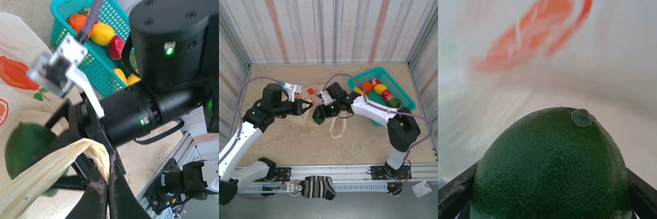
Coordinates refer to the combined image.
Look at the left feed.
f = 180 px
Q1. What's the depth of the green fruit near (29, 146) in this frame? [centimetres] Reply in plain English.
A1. Looking through the camera, the green fruit near (29, 146) is about 18.8 cm away.

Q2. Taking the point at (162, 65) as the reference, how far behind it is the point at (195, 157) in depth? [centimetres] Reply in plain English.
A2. The additional distance from the camera to the point at (195, 157), beyond the point at (162, 65), is 59.6 cm.

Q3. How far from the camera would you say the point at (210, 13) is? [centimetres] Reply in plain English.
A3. Looking through the camera, the point at (210, 13) is about 11.3 cm away.

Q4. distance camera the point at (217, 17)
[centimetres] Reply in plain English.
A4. The point at (217, 17) is at a depth of 11.2 cm.

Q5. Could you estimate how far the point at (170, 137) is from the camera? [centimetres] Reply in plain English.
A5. The point at (170, 137) is at a depth of 66.7 cm.

